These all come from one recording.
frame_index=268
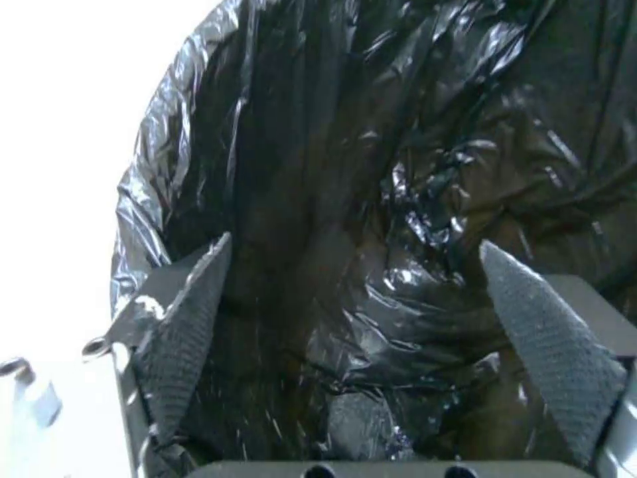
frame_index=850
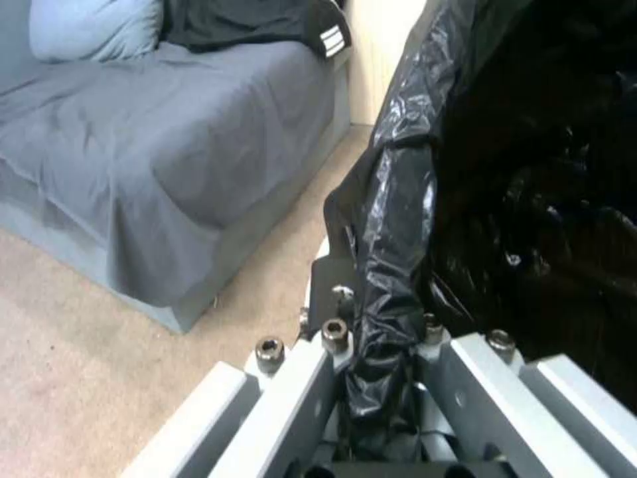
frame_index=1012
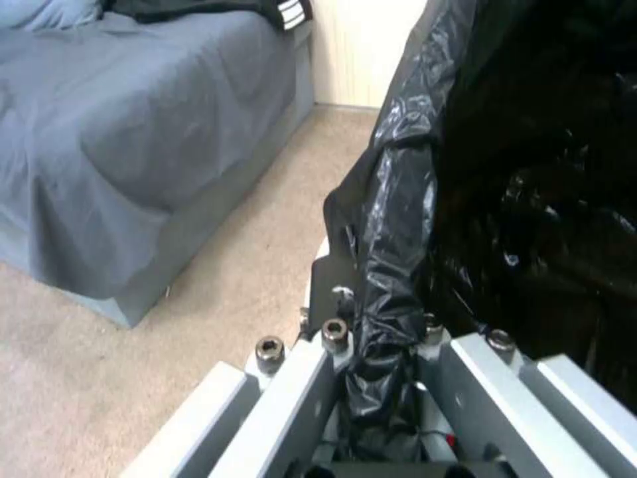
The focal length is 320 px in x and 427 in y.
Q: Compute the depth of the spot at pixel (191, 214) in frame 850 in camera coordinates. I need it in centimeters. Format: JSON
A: {"value_cm": 52.9}
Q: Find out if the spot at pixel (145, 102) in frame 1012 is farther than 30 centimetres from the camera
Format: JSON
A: {"value": true}
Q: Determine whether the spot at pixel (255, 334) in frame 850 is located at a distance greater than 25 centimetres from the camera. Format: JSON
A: {"value": true}
